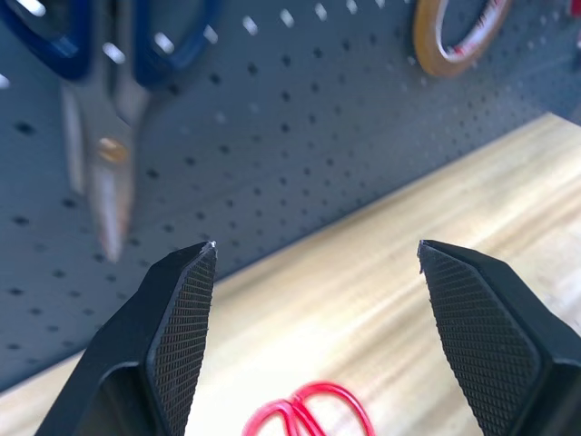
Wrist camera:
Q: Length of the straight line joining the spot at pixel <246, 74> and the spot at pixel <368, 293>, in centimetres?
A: 21.1 cm
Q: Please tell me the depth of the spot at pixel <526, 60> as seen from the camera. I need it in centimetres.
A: 42.3 cm
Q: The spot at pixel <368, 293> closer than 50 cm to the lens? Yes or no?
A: Yes
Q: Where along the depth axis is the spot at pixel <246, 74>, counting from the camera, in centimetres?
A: 21.7 cm
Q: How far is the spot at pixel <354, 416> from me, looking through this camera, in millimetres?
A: 254 mm
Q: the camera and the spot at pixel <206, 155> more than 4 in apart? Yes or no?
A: Yes
